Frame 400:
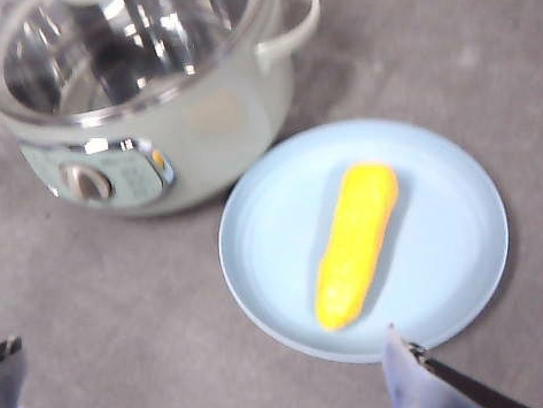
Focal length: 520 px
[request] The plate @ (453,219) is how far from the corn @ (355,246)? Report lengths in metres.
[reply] 0.082 meters
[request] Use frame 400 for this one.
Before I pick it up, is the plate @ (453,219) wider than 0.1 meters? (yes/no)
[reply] Yes
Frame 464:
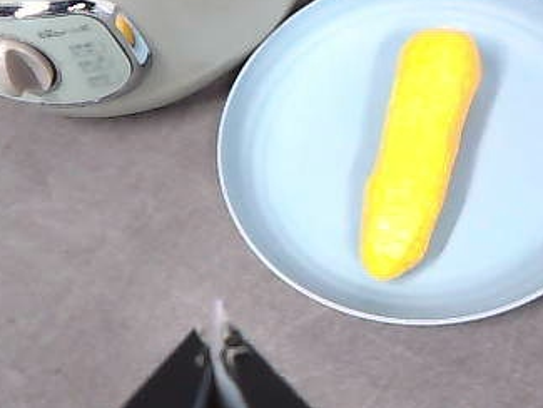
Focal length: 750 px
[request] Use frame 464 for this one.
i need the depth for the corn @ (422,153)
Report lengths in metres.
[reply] 0.351 meters
